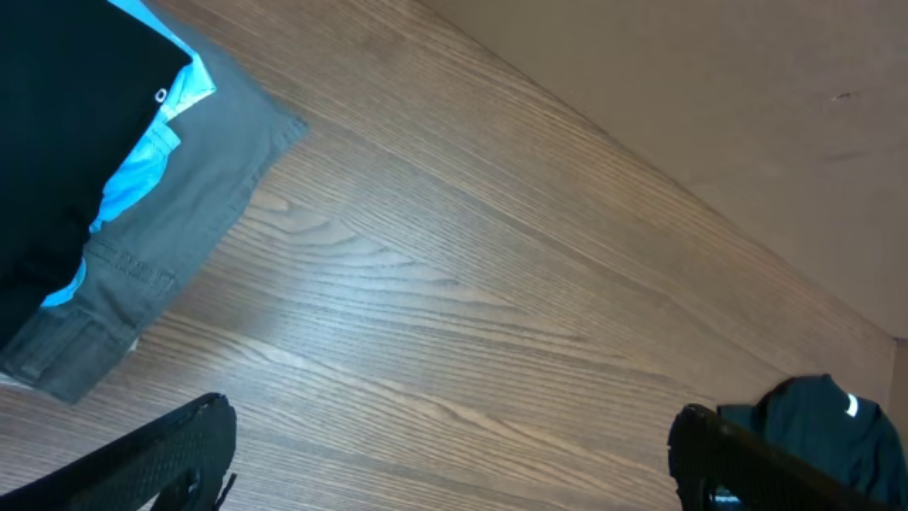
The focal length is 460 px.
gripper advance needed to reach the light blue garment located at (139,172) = 23.2 cm.
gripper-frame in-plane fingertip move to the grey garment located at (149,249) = Left: 21.2 cm; down: 6.2 cm.
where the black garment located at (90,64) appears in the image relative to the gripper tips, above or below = Above.
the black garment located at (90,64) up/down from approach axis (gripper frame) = Up: 5.6 cm.
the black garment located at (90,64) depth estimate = 26.7 cm.
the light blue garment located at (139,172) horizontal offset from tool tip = Left: 21.4 cm.
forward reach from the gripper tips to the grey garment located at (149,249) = 21.5 cm.
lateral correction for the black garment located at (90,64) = Left.
